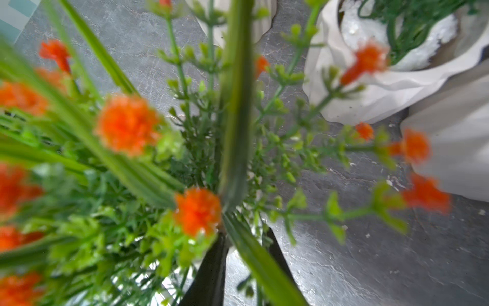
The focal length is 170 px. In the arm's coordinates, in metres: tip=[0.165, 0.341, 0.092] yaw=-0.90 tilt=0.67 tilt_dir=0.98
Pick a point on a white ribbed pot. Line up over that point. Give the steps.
White ribbed pot: at (394, 89)
Where the gripper would land: (260, 215)
Error right in the image: about 0.088 m
Error up in the image: about 0.082 m
Image right, in the arm's axes = (cos(yaw), sin(yaw)) = (cos(-0.90), sin(-0.90)) = (0.622, -0.783)
Image up, in the arm's axes = (-sin(yaw), cos(yaw)) = (0.783, 0.622)
Move = error right * image right + error up * image up = 0.088 * (0.622, -0.783) + 0.082 * (0.783, 0.622) = (0.119, -0.018) m
Target = tip + move = (0.165, 0.341) + (0.119, -0.018) = (0.284, 0.323) m
Length of the move = sqrt(0.119^2 + (-0.018)^2) = 0.120 m
Lined up before the move (within 0.02 m)? 0.120 >= 0.02, so no
